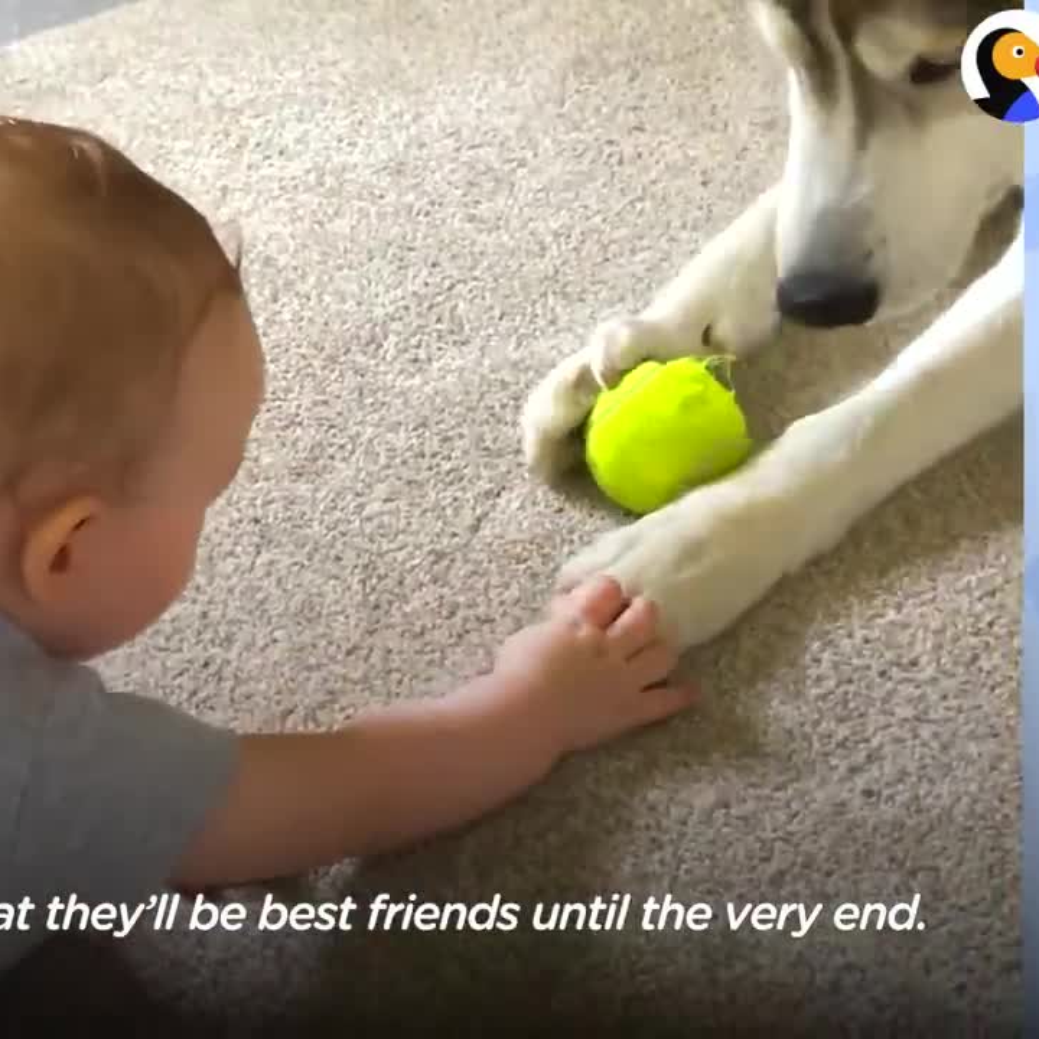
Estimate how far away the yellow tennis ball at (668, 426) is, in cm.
89.1
